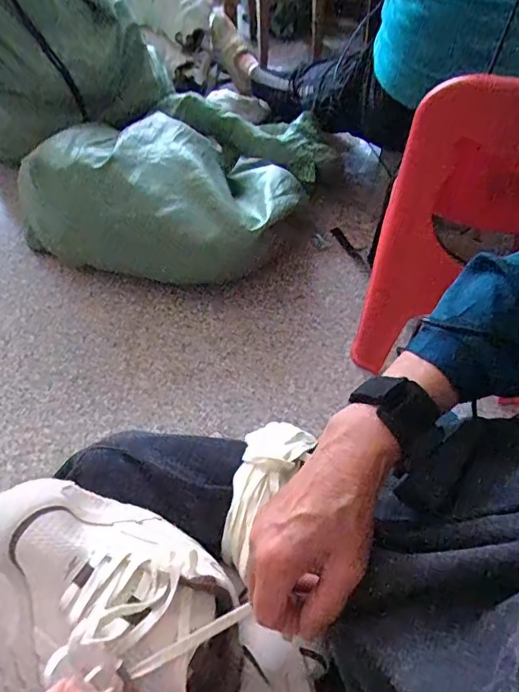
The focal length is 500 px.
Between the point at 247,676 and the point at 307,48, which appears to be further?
the point at 307,48

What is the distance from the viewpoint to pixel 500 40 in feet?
2.26

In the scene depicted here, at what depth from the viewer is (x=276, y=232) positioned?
3.723 feet

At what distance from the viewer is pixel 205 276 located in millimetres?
1149

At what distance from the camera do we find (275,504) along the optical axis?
33.9cm

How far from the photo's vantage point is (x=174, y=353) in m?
1.09

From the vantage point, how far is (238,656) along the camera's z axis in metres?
0.39

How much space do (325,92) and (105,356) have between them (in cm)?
82.5

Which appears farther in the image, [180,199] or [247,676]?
[180,199]

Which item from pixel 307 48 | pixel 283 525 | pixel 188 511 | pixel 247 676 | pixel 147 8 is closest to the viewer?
pixel 283 525

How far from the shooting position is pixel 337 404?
3.221 feet

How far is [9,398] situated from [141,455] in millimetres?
705

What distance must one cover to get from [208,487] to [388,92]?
0.91 m

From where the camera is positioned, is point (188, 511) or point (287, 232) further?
point (287, 232)

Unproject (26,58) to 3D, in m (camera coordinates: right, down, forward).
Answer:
(-0.542, -0.669, 1.170)

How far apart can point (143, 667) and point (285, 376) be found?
28.45 inches

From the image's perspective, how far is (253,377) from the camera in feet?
3.40

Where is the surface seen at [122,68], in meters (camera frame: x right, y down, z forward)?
(-0.334, -0.675, 1.224)

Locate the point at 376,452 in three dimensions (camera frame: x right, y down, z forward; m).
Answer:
(0.073, 0.067, 0.315)

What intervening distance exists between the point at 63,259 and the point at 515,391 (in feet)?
3.67

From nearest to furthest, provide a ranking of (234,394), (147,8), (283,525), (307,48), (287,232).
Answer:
1. (283,525)
2. (234,394)
3. (287,232)
4. (147,8)
5. (307,48)

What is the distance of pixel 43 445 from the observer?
98.0 cm

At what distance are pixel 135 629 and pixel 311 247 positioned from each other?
966 mm
